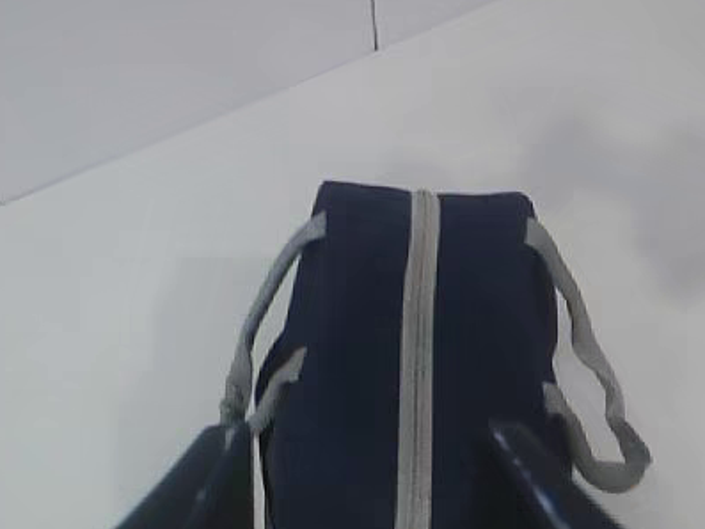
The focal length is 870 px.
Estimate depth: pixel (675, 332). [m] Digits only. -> 0.524
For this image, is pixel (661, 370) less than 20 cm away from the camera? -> no
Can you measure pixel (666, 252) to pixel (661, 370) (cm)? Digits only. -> 9.2
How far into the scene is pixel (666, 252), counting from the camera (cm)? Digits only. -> 56.5
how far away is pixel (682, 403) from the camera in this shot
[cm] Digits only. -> 49.4
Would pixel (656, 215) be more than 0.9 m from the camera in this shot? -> no
